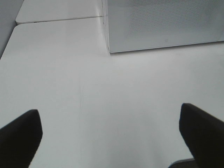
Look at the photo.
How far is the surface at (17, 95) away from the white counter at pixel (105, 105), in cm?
23.9
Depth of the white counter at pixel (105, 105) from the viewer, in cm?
43.3
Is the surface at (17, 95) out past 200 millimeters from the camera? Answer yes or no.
Yes
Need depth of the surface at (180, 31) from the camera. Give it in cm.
52.2
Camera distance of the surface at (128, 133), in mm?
381
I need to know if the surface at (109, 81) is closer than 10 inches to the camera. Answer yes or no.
No
